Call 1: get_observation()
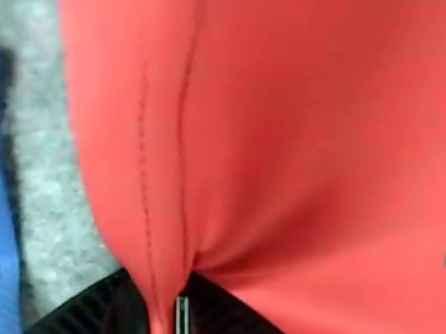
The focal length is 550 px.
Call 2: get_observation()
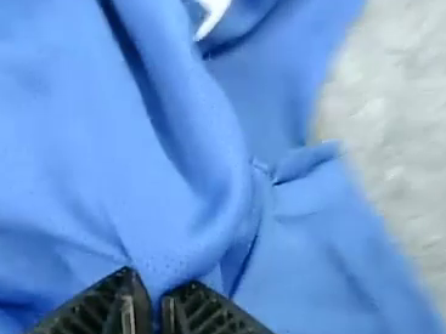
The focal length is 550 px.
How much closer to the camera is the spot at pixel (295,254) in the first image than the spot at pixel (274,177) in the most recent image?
0.028 m
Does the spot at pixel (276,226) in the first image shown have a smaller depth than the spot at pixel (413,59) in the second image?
Yes
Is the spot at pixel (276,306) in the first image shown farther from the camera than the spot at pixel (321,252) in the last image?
No
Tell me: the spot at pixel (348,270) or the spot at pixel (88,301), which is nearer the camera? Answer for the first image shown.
The spot at pixel (88,301)
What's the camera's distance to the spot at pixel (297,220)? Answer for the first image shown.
About 0.126 m
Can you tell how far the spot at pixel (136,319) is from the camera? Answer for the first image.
About 0.120 m
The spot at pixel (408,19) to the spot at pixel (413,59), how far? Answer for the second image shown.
About 0.011 m
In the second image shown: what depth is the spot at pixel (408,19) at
About 0.166 m
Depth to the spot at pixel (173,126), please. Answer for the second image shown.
About 0.127 m
